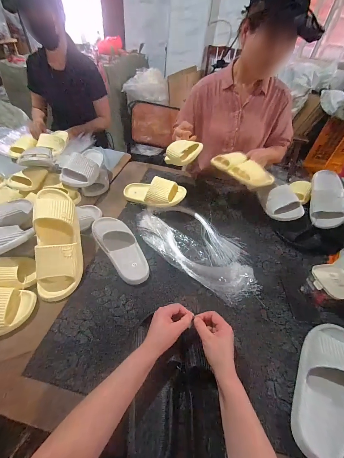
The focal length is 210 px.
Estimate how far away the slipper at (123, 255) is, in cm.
64.8
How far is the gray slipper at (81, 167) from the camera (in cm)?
83.9
